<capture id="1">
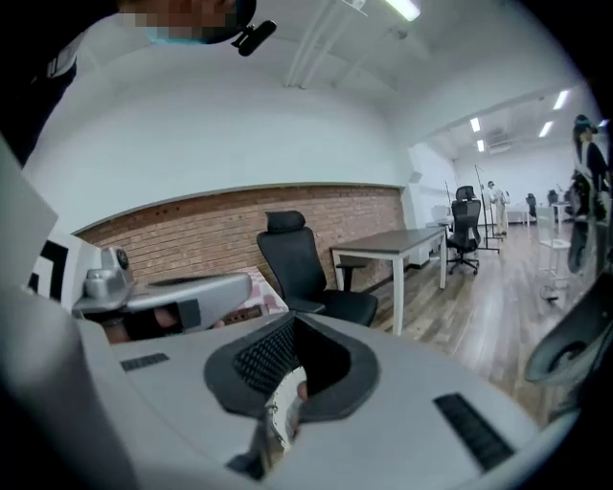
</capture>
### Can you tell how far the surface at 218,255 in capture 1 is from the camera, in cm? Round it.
About 110 centimeters

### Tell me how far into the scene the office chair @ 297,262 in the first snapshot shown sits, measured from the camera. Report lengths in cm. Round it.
About 104 centimeters

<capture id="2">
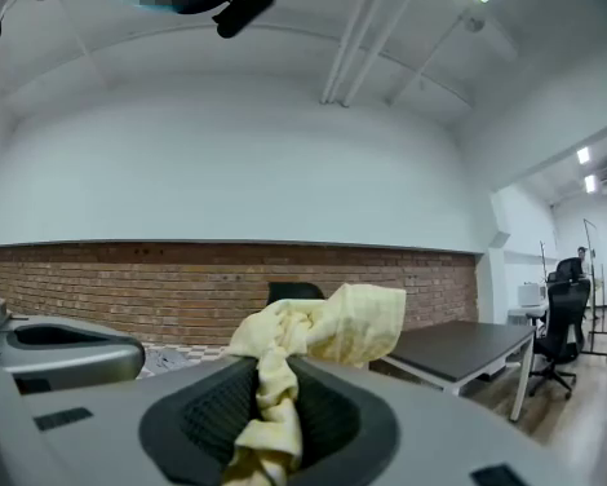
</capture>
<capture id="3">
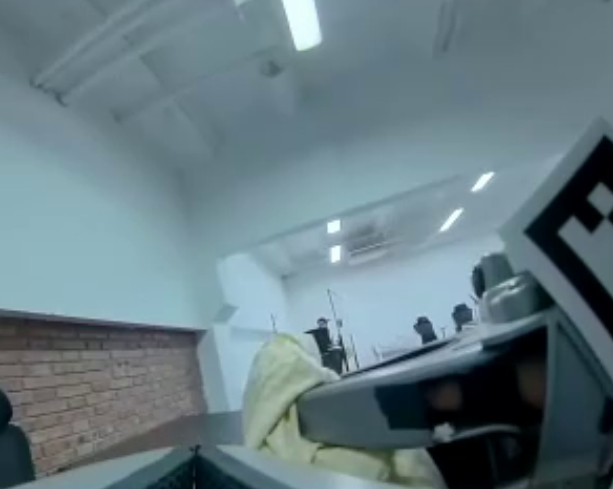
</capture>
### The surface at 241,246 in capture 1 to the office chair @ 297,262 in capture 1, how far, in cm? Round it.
About 51 centimeters

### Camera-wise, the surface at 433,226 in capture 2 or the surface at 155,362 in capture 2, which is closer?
The surface at 155,362 in capture 2

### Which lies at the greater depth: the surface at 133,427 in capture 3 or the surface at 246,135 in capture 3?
The surface at 246,135 in capture 3

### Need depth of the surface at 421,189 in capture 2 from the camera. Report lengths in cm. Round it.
About 164 centimeters

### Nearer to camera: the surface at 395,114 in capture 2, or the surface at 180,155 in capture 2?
The surface at 180,155 in capture 2

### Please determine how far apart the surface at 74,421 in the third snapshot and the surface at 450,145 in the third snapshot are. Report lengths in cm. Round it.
About 329 centimeters

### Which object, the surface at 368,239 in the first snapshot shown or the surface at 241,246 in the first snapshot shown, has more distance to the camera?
The surface at 368,239 in the first snapshot shown

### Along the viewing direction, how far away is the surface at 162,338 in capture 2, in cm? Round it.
About 93 centimeters

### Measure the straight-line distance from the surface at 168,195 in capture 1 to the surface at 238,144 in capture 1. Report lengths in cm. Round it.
About 69 centimeters

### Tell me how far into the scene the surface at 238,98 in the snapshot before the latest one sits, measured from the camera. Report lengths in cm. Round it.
About 134 centimeters

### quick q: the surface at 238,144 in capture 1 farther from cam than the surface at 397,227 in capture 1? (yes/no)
No

